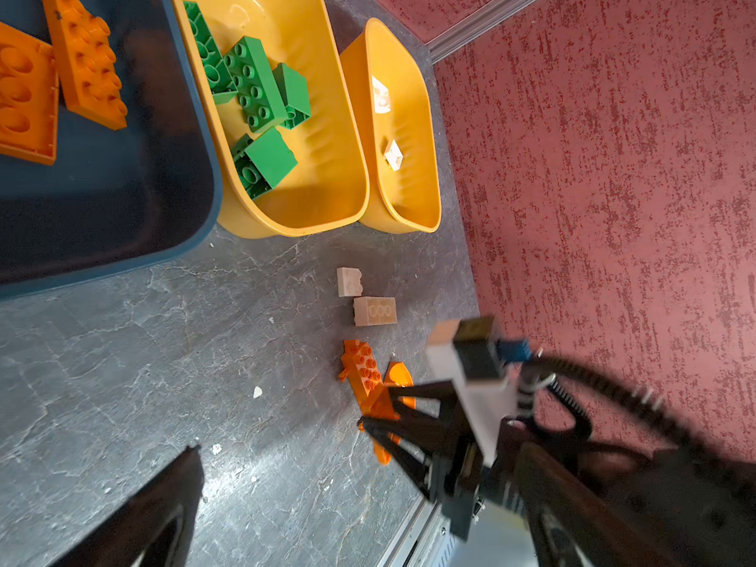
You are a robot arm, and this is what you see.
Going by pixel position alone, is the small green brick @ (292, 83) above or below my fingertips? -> above
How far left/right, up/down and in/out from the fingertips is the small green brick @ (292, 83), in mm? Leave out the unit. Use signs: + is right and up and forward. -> -64, 108, 290
